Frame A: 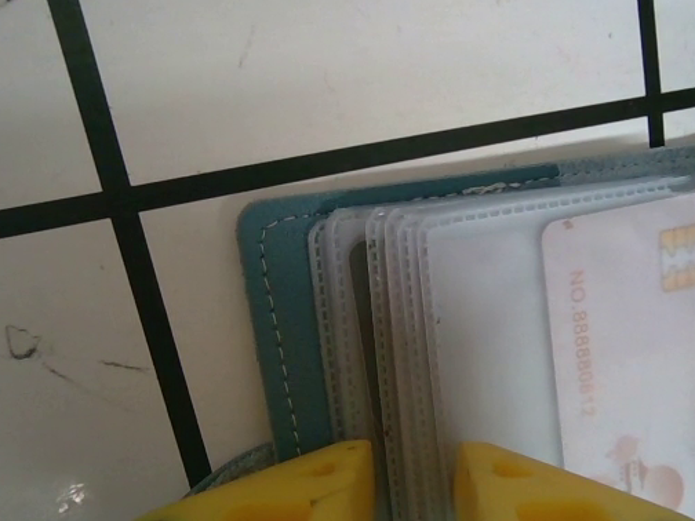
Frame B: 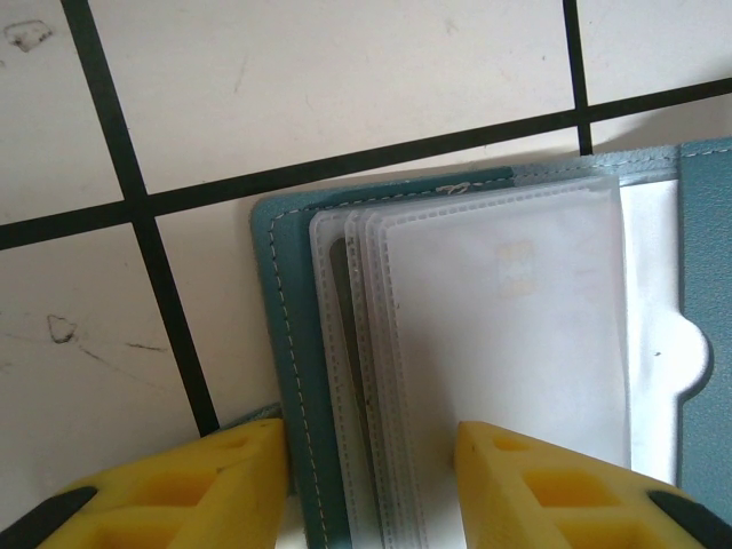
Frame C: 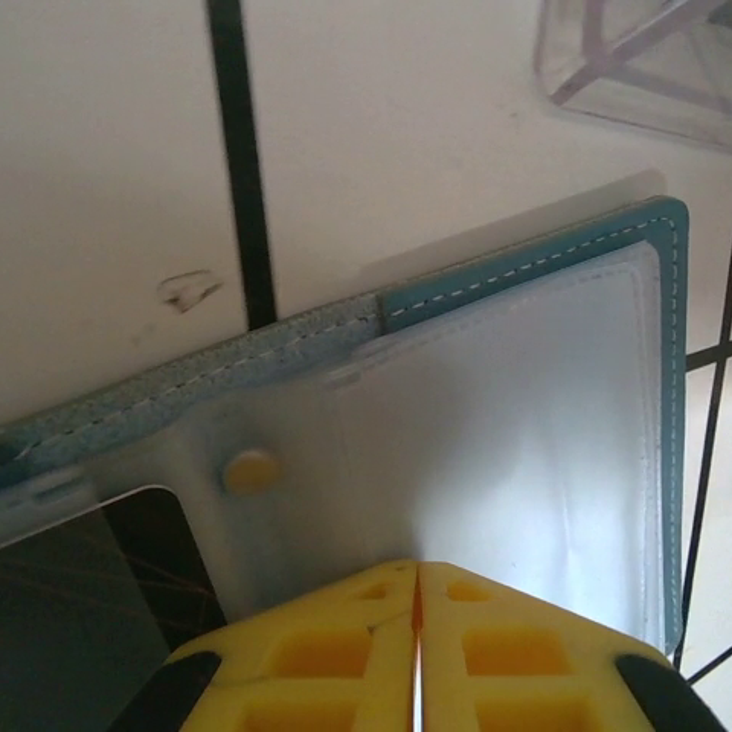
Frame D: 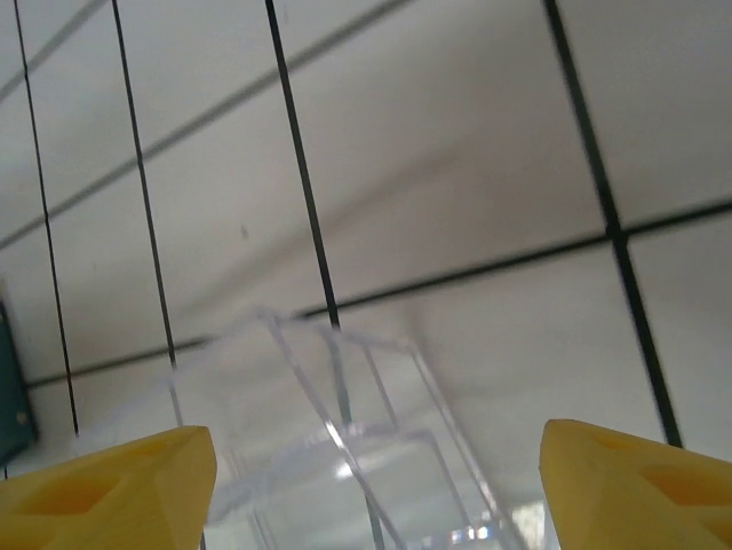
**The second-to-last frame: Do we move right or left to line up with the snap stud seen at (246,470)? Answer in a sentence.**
For alignment with the snap stud seen at (246,470), the direction of travel is left.

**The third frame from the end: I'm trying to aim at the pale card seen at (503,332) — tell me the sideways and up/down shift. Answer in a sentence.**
The in-plane displacement between the gripper axis and the pale card seen at (503,332) amounts to 1.1 inches right and 0.8 inches up.

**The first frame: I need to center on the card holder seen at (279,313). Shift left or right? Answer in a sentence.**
Aligning the TCP with the card holder seen at (279,313) requires a shift to the left.

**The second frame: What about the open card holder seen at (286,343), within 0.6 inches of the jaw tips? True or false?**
False

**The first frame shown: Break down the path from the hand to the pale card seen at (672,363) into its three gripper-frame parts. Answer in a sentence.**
For the jaws to reach the pale card seen at (672,363), they need to travel 1.9 inches right, 0.4 inches up and 0.6 inches forward.

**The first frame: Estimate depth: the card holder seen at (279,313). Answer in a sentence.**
The depth at the card holder seen at (279,313) is 3.4 inches.

